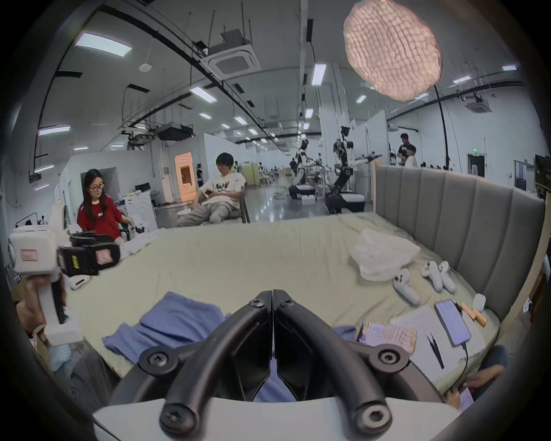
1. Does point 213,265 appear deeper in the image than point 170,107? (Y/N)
N
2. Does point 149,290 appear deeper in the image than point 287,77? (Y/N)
N
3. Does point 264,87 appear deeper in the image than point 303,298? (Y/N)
Y
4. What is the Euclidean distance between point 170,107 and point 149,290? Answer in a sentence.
In the real scene, point 170,107 and point 149,290 are separated by 8.1 metres, point to point.
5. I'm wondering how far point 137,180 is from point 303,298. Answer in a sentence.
Taking depth into account, point 303,298 and point 137,180 are 8.2 metres apart.
